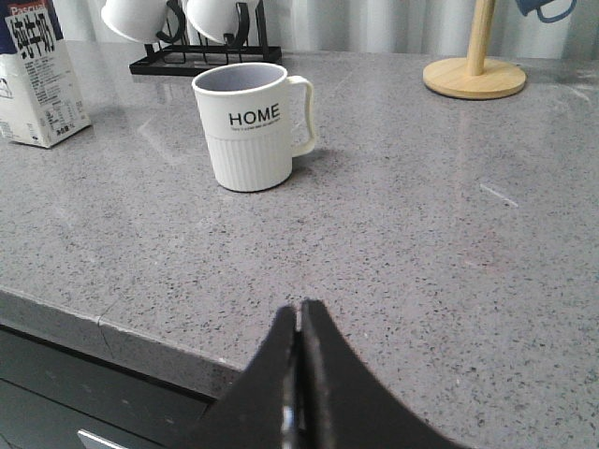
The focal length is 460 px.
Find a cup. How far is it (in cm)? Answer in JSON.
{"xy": [241, 98], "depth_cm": 36.7}
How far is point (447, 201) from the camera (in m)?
0.39
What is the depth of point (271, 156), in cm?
40.9
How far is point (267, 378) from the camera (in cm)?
8.0
